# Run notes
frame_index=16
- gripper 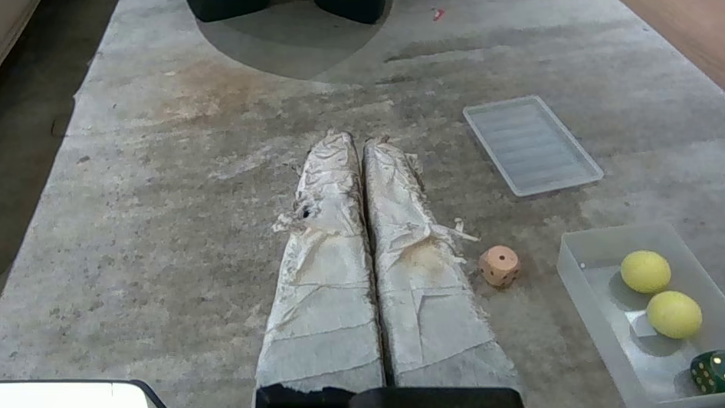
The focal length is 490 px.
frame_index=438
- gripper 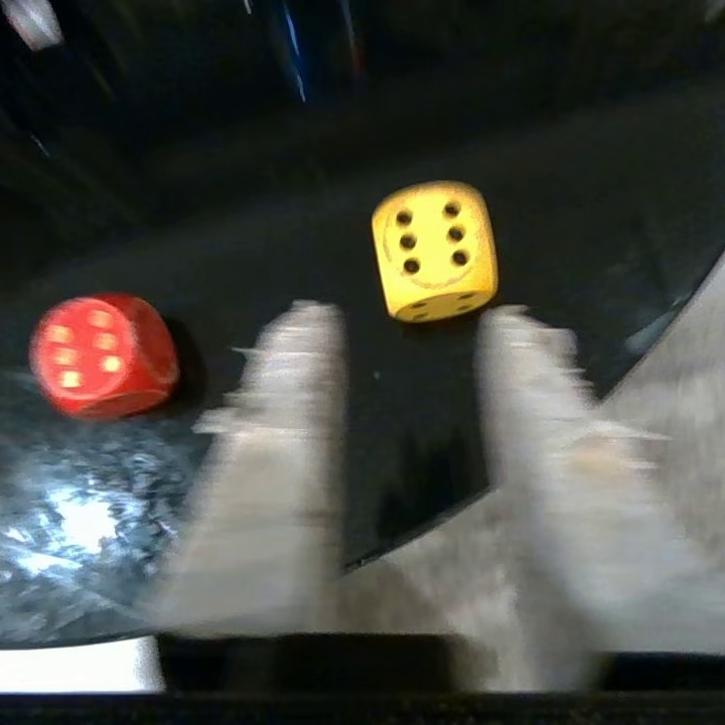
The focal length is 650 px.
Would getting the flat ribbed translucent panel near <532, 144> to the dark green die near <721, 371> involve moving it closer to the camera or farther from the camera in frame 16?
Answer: closer
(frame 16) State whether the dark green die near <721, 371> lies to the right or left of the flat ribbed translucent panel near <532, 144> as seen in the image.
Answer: right
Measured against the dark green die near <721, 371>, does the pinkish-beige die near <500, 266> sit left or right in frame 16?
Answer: left
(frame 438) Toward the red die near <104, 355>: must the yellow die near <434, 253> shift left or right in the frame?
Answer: left
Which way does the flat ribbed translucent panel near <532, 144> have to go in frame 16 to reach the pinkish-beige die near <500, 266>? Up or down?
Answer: down
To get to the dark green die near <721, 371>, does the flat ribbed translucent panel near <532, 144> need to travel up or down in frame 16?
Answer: down
